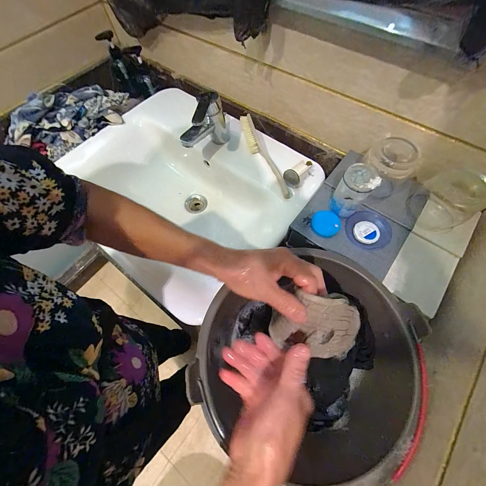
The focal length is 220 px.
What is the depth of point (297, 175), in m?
0.459
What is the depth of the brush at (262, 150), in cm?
50.2
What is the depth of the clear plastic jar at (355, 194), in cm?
36.6
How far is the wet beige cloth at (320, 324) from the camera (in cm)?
25.2
